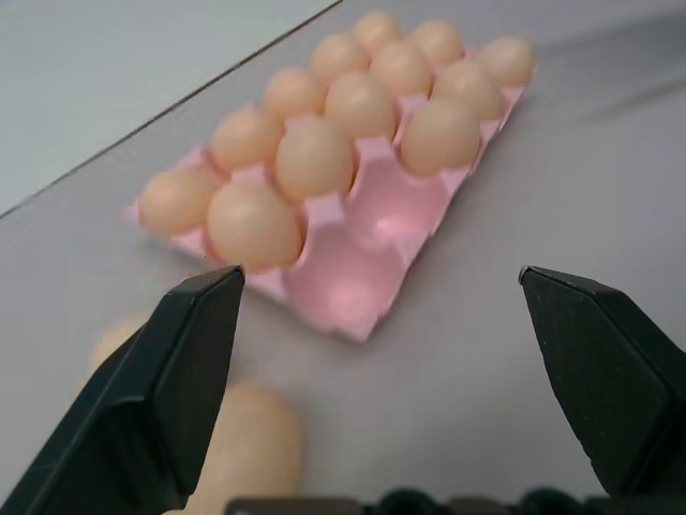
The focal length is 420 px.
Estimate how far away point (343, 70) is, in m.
0.26
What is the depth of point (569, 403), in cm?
8.3
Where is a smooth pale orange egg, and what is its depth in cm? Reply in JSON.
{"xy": [253, 227], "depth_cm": 17.5}
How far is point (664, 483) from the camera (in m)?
0.06
